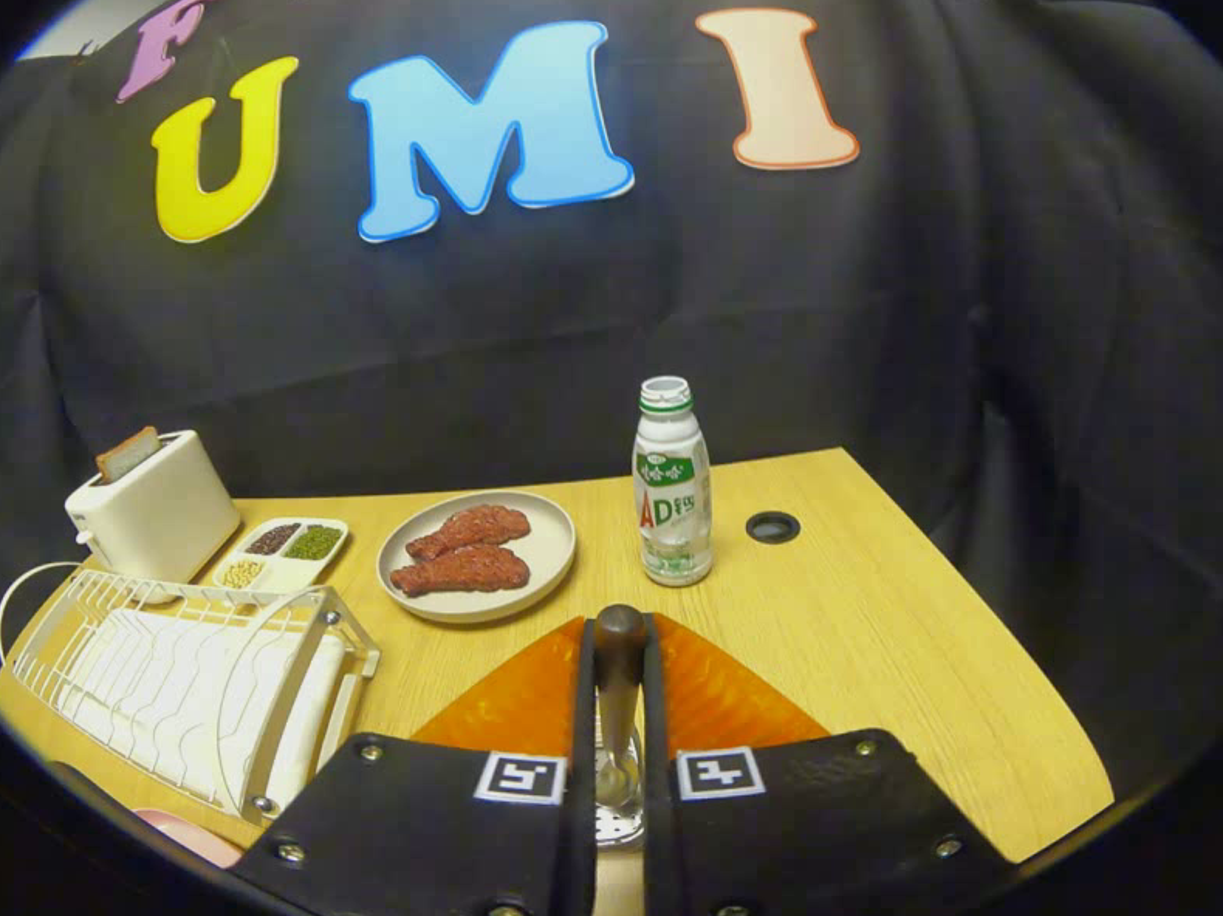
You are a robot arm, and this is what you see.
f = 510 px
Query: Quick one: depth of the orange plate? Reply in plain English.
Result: I'd estimate 8.8 cm.
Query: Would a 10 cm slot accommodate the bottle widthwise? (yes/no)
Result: Yes.
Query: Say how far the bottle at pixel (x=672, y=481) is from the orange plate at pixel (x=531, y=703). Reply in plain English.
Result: Estimated: 30.0 cm.
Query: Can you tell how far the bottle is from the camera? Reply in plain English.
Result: Approximately 38.2 cm.
